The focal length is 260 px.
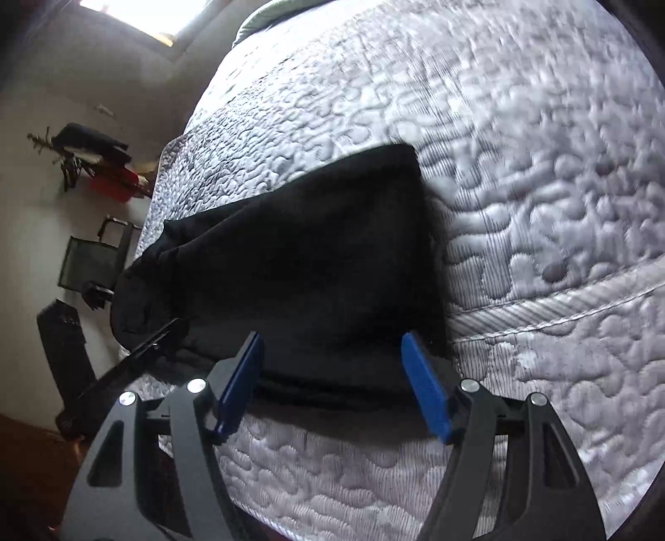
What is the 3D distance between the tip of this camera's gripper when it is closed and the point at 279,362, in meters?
0.045

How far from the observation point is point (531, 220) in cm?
10.5

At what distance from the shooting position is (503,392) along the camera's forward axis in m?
0.094

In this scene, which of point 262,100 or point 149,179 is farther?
point 149,179

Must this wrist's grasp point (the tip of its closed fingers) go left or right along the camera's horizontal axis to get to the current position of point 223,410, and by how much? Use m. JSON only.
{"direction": "left", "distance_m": 0.037}

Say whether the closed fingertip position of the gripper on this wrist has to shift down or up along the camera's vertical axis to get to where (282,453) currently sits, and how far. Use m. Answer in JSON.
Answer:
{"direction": "down", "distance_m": 0.090}

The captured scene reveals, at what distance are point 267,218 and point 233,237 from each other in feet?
0.135

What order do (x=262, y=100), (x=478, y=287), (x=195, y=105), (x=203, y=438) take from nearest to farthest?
(x=203, y=438), (x=478, y=287), (x=262, y=100), (x=195, y=105)

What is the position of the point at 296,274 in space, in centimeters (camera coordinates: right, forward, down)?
(-2.5, 16.4, 0.0)

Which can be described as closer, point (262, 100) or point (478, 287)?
point (478, 287)

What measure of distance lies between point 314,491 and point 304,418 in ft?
0.186

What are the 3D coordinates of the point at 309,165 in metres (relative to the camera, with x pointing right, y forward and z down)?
(-0.022, 0.208, -0.094)

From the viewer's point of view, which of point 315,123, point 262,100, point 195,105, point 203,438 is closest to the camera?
point 203,438

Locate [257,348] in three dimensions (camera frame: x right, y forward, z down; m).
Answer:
(-0.035, 0.109, 0.033)

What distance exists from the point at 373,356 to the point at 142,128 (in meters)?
2.877

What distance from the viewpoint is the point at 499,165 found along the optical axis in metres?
0.117

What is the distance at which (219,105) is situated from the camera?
1.962 ft

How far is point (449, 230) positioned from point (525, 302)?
59mm

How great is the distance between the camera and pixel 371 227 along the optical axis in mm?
133

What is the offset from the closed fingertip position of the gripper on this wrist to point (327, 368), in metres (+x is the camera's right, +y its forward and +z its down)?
(-0.005, 0.006, 0.015)

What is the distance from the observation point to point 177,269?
0.817ft

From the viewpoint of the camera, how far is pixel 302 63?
0.331m

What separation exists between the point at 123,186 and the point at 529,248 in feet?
7.757

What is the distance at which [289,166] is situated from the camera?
225 mm

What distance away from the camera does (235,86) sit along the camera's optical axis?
588 mm

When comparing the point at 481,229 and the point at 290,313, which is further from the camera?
the point at 290,313
